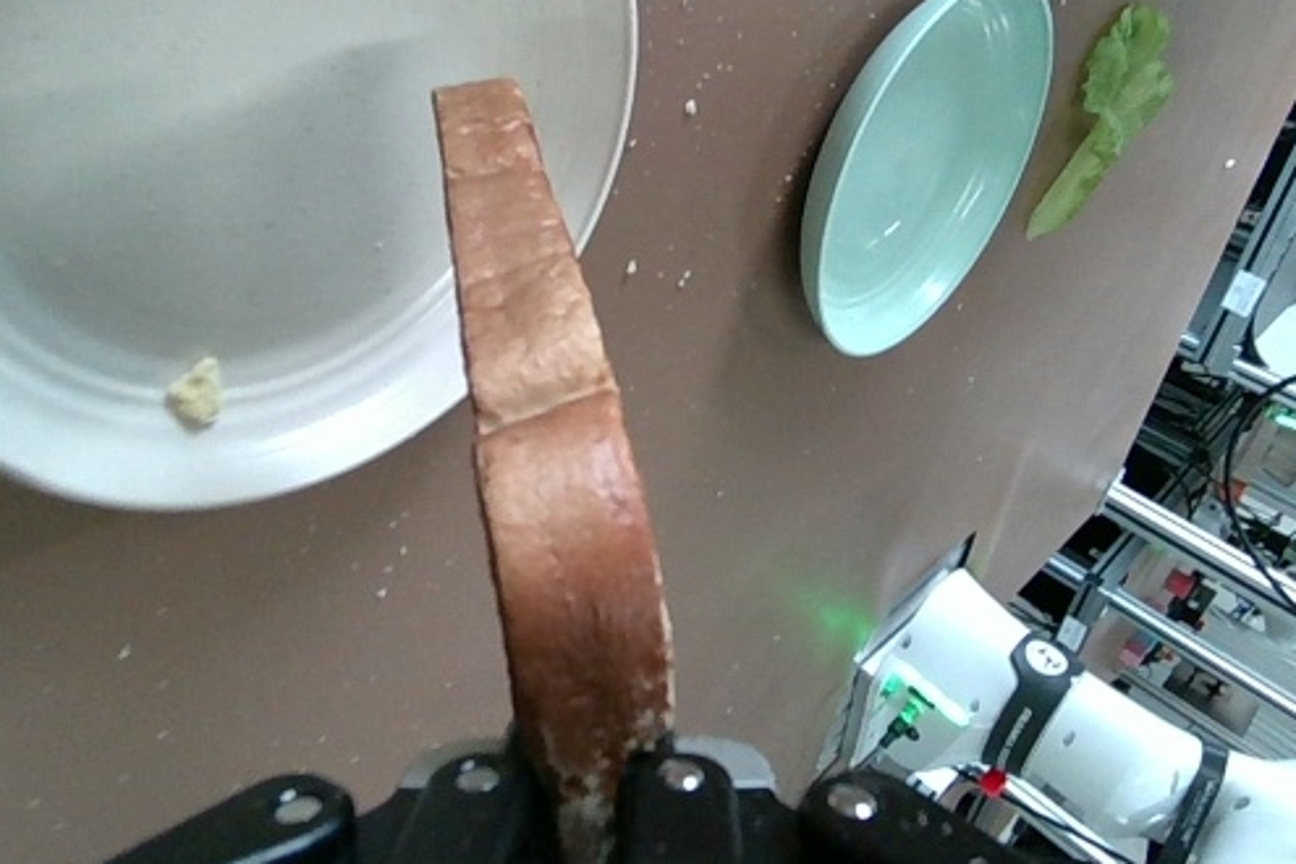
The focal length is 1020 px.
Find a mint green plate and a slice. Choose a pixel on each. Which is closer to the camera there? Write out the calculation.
Mint green plate: pixel (925, 153), depth: about 52.1 cm
Slice: pixel (577, 566), depth: about 11.2 cm
Depths: 11.2 < 52.1
Closer to the camera: slice
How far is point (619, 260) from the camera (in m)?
0.383
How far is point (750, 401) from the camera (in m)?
0.516
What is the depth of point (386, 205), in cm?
28.0
